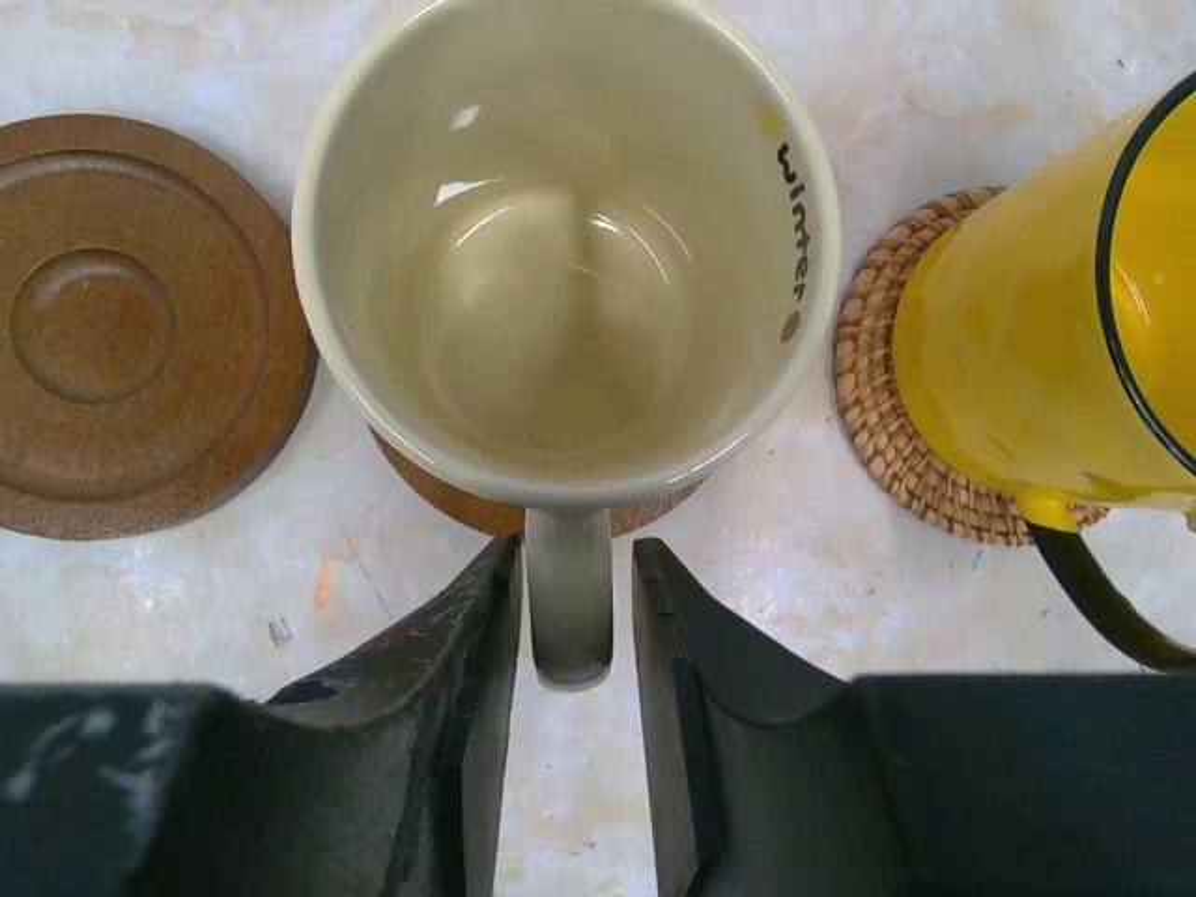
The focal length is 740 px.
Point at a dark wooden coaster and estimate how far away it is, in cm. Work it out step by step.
Pixel: (159, 354)
Edges: (158, 128), (158, 527)
Size in pixels = 527 - 128 = 399 px
Real size: about 10.3 cm
Distance from the camera = focal length * real size / size in pixels = 740 * 10.3 / 399 = 19.1 cm
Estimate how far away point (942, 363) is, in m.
0.180
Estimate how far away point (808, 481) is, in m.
0.215
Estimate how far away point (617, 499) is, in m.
0.108
